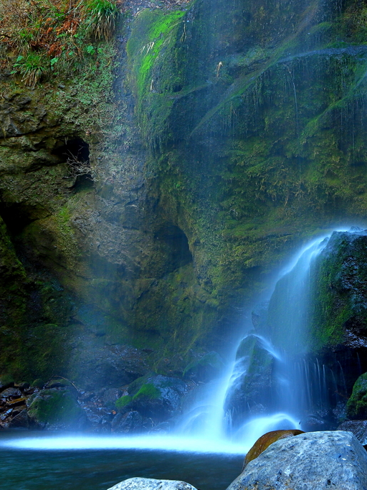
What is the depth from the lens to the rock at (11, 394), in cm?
915.6
